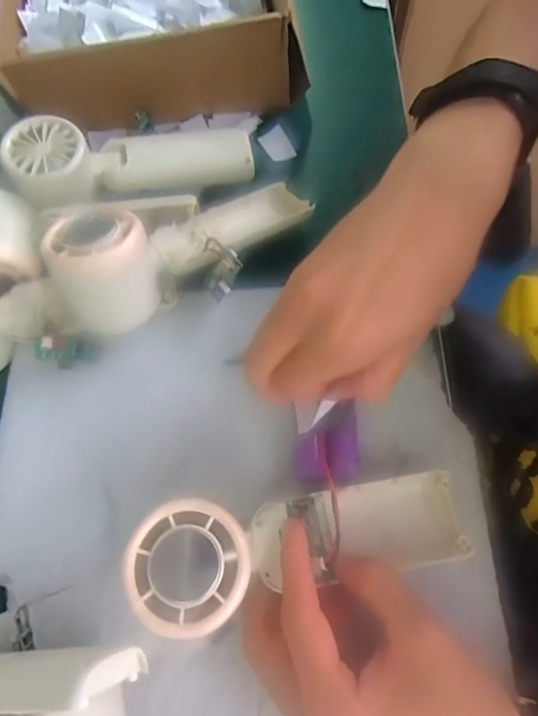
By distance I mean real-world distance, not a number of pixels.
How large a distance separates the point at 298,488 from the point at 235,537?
0.054m

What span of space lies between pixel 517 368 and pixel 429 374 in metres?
0.094

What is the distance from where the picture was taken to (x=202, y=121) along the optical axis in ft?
1.168

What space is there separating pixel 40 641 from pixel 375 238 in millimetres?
257

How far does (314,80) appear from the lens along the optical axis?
39.7 cm

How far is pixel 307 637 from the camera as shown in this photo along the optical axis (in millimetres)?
188

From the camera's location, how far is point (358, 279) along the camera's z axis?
18.9cm

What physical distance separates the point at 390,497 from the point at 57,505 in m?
0.191

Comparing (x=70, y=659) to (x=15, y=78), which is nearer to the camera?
(x=70, y=659)

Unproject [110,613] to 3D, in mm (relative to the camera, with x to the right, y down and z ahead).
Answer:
(-83, 134, 239)

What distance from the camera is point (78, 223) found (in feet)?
0.835

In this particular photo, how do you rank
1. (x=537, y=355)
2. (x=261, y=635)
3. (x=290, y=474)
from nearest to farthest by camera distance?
(x=261, y=635) → (x=290, y=474) → (x=537, y=355)

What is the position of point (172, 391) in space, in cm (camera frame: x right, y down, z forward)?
(-6.0, 2.1, 28.4)

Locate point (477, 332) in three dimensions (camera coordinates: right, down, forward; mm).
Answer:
(147, -18, 323)

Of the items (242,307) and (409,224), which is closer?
(409,224)

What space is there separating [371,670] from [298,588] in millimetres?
40

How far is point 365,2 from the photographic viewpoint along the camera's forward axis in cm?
39.7

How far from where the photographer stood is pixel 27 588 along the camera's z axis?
248 millimetres

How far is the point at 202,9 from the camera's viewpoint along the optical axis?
1.147ft

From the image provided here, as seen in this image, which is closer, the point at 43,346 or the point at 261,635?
the point at 261,635

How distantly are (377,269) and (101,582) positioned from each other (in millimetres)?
217

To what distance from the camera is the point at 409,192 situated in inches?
7.72

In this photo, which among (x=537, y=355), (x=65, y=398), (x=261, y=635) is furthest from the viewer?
(x=537, y=355)
